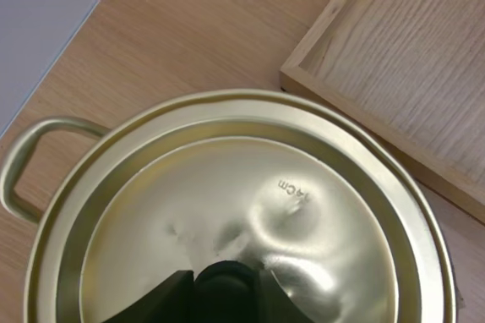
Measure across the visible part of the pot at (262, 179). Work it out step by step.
Real span ≈ 18.0 cm
Edges: (1, 201), (449, 261)
Span in pixels = √((449 − 1)² + (261 − 201)²) = 452 px
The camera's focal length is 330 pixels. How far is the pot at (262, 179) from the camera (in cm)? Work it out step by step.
Depth = focal length × real span ÷ span in pixels = 330 × 18.0 ÷ 452 = 13.1 cm
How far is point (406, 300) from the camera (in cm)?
12.9
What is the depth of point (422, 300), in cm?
12.5
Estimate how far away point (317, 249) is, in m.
0.134
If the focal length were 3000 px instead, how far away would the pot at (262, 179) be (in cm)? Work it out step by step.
Depth = focal length × real span ÷ span in pixels = 3000 × 18.0 ÷ 452 = 119.5 cm
